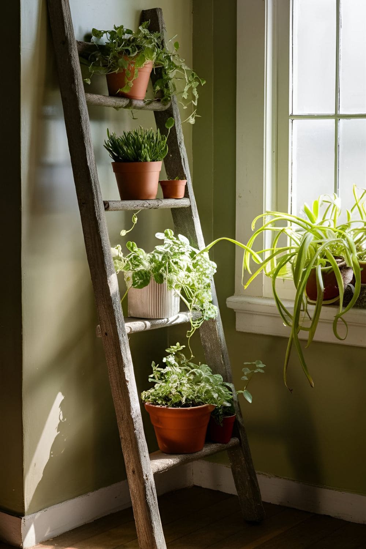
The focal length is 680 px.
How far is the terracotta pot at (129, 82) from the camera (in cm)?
237.5
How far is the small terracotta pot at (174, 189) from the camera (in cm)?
245.9
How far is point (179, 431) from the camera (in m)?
2.32
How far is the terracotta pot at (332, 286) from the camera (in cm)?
237.1
